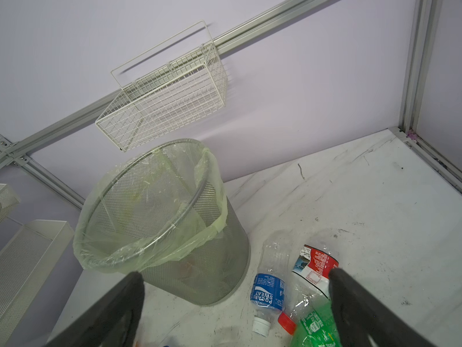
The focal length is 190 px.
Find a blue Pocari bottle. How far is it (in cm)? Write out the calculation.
Position in the image: (268, 287)
Edges: (254, 281), (285, 285)
Size in the image = sqrt((285 - 254)^2 + (285 - 281)^2) = 31 px
True size ≈ 6.1 cm
Distance = focal length * true size / size in the image = 190 * 6.1 / 31 = 37.4 cm
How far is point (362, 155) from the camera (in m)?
0.56
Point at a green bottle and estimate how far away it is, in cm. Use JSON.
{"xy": [316, 333], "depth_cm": 30.2}
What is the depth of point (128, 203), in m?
0.45
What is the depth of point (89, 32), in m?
0.44
